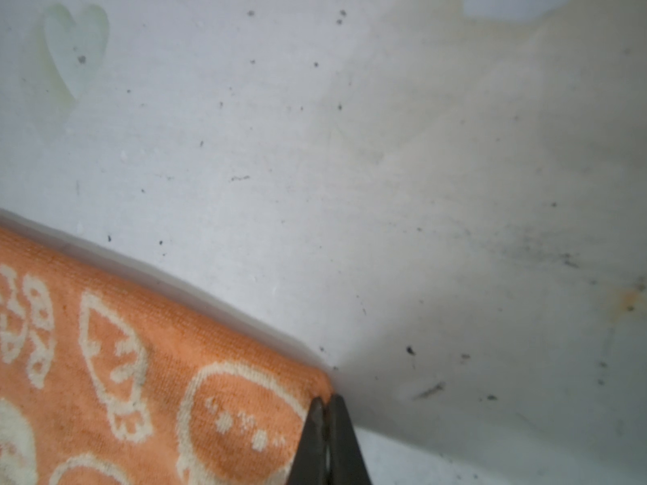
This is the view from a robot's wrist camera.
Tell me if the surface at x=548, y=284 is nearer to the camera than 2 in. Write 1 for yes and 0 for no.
0
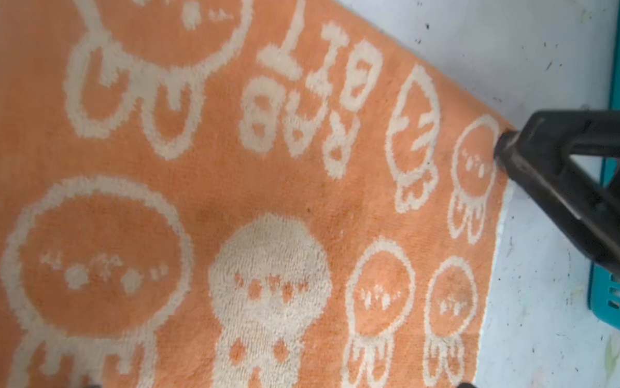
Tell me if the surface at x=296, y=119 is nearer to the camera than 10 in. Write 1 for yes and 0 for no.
1
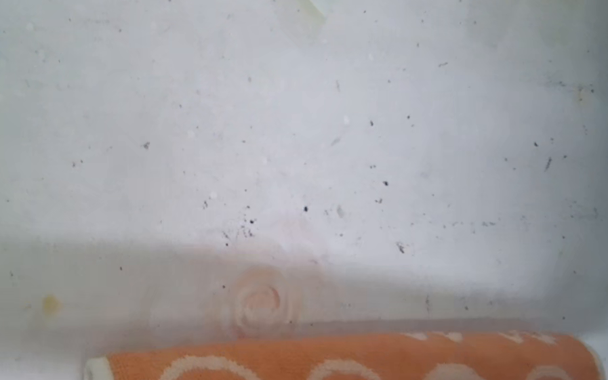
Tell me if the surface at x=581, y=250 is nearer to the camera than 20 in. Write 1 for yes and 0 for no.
1
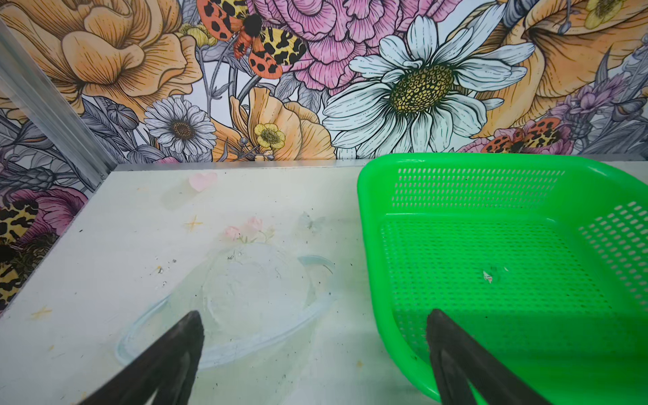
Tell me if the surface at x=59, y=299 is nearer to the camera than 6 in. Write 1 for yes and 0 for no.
0
